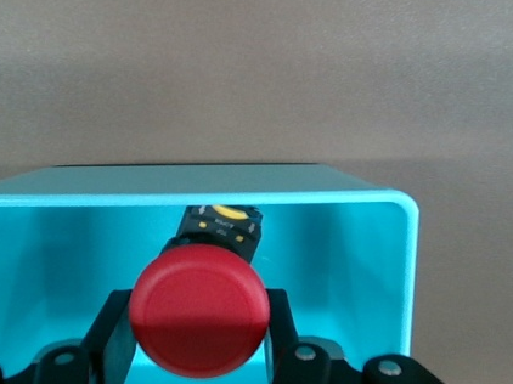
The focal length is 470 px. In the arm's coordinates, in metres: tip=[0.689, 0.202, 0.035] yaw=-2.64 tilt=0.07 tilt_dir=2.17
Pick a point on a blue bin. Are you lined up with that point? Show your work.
Blue bin: at (21, 257)
Going straight down, the gripper lands at: (199, 315)
Offset right in the image ~ -0.074 m
Offset up in the image ~ 0.011 m
Image right, in the arm's axes = (cos(yaw), sin(yaw)) = (cos(-2.64), sin(-2.64)) = (-0.877, -0.481)
Image up, in the arm's axes = (-sin(yaw), cos(yaw)) = (0.481, -0.877)
Move = offset right * image right + offset up * image up = -0.074 * (-0.877, -0.481) + 0.011 * (0.481, -0.877) = (0.070, 0.026) m
Goal = tip + move = (0.689, 0.202) + (0.070, 0.026) = (0.759, 0.228) m
Distance to move = sqrt(0.070**2 + 0.026**2) = 0.075 m
Lined up (within 0.02 m)? 0.075 >= 0.02, so no
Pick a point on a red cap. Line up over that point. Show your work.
Red cap: at (198, 301)
Going straight down, the gripper lands at: (199, 315)
Offset right in the image ~ 0.002 m
Offset up in the image ~ 0.021 m
Image right, in the arm's axes = (cos(yaw), sin(yaw)) = (cos(-2.64), sin(-2.64)) = (-0.877, -0.481)
Image up, in the arm's axes = (-sin(yaw), cos(yaw)) = (0.481, -0.877)
Move = offset right * image right + offset up * image up = 0.002 * (-0.877, -0.481) + 0.021 * (0.481, -0.877) = (0.008, -0.019) m
Goal = tip + move = (0.689, 0.202) + (0.008, -0.019) = (0.697, 0.183) m
Distance to move = sqrt(0.008**2 + (-0.019)**2) = 0.021 m
Lined up before the move (within 0.02 m)? 0.021 >= 0.02, so no
